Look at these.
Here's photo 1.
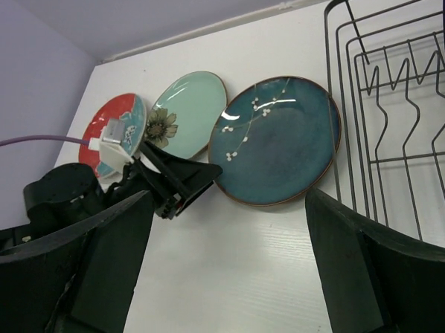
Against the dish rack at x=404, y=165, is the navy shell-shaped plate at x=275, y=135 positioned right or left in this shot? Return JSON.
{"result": "left"}
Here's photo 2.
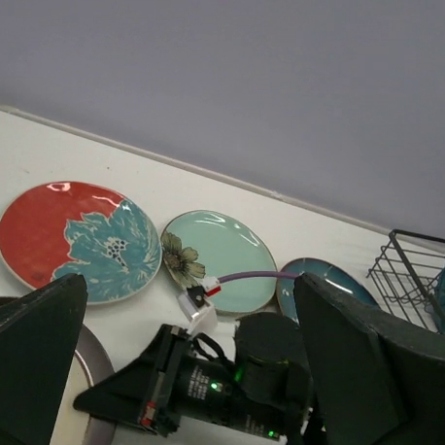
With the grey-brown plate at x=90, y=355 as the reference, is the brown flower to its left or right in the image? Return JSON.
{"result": "right"}
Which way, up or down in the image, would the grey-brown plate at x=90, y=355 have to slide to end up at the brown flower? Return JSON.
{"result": "up"}
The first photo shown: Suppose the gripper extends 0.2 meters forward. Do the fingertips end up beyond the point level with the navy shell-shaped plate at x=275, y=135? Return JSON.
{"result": false}
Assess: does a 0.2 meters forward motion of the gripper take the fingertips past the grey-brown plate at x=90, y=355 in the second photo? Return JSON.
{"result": true}
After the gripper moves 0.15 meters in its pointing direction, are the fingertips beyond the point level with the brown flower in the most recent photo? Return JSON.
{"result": false}
